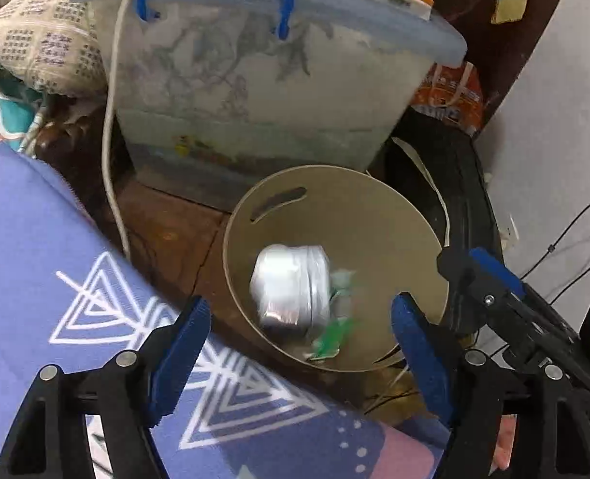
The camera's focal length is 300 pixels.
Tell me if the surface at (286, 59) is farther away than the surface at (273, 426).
Yes
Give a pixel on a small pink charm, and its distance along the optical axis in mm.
The camera can't see the small pink charm from here.
